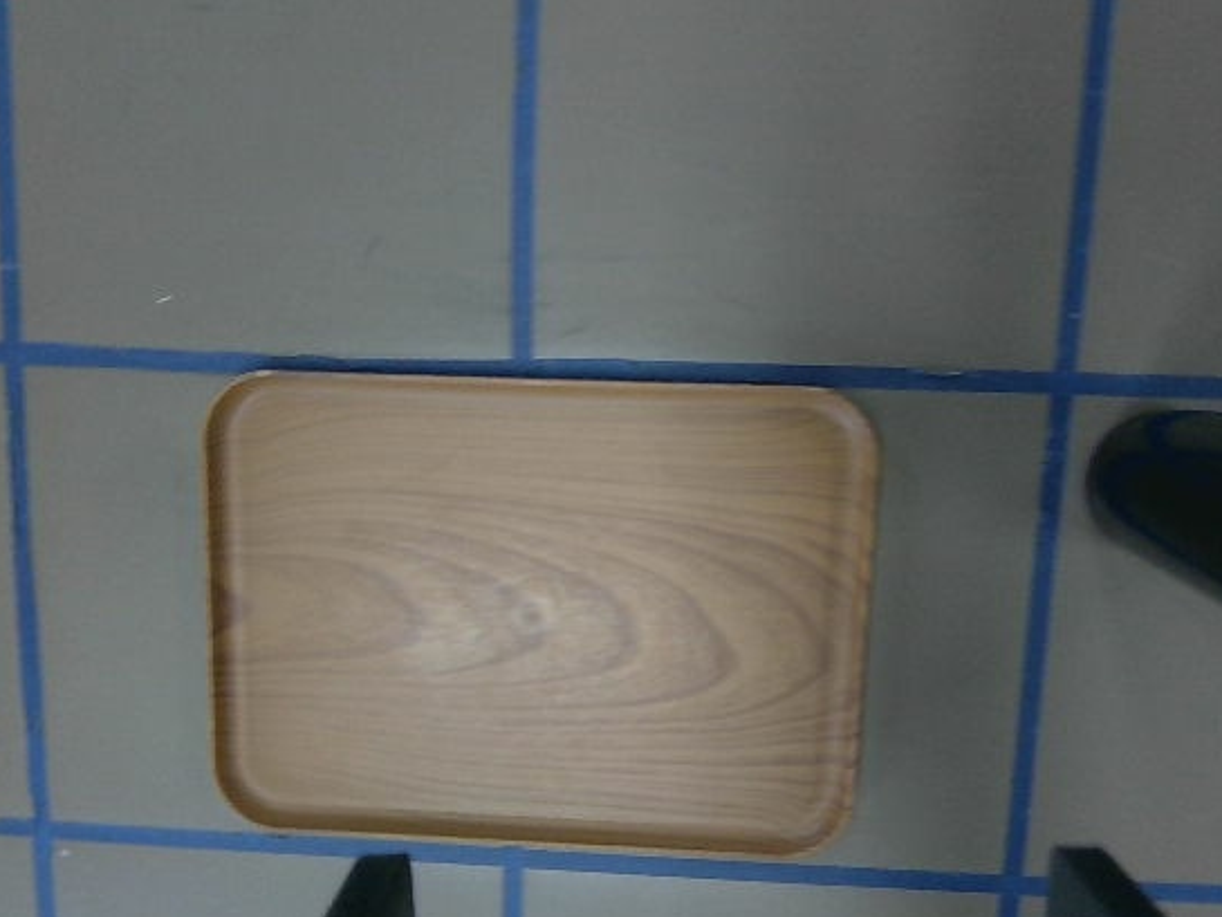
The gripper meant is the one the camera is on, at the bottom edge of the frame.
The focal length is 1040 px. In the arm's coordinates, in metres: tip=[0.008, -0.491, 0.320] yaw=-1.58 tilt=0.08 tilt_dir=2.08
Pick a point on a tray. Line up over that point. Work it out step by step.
Tray: pixel (519, 610)
Where the gripper would land: (720, 526)
Error right in the image: about -0.096 m
Error up in the image: about -0.041 m
Image right, in the arm's axes = (cos(yaw), sin(yaw)) = (cos(-1.58), sin(-1.58)) = (-0.009, -1.000)
Image up, in the arm's axes = (-sin(yaw), cos(yaw)) = (1.000, -0.009)
Move = error right * image right + error up * image up = -0.096 * (-0.009, -1.000) + (-0.041) * (1.000, -0.009) = (-0.040, 0.096) m
New position = tip + move = (0.008, -0.491) + (-0.040, 0.096) = (-0.032, -0.395) m
Distance to move = sqrt((-0.040)^2 + 0.096^2) = 0.104 m
Lined up to begin with (within 0.02 m)? 0.104 >= 0.02, so no
